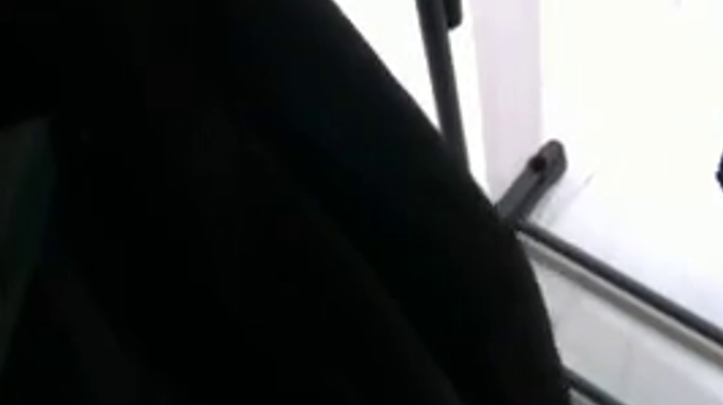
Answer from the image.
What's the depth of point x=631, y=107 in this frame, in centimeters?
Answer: 122.3 centimeters.
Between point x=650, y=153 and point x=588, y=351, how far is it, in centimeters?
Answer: 28.9 centimeters.
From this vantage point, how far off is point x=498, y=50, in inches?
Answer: 51.6 inches.
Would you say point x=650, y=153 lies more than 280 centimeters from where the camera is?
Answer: No.
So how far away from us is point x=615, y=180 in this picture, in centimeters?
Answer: 117.2 centimeters.
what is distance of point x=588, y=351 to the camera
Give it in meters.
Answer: 1.067 meters.
